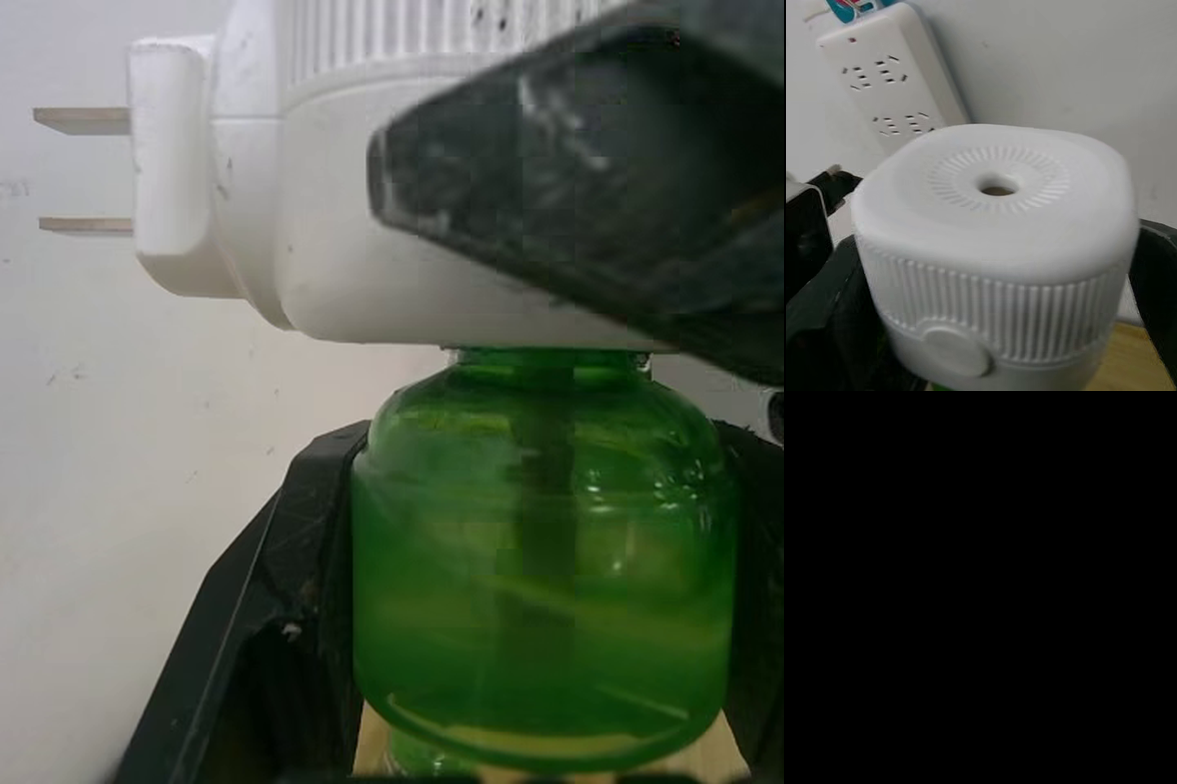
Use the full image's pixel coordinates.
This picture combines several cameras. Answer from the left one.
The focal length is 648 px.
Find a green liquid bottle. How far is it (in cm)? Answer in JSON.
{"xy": [542, 605], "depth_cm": 6.1}
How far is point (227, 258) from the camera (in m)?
0.06
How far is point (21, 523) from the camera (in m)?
0.20
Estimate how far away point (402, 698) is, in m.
0.07
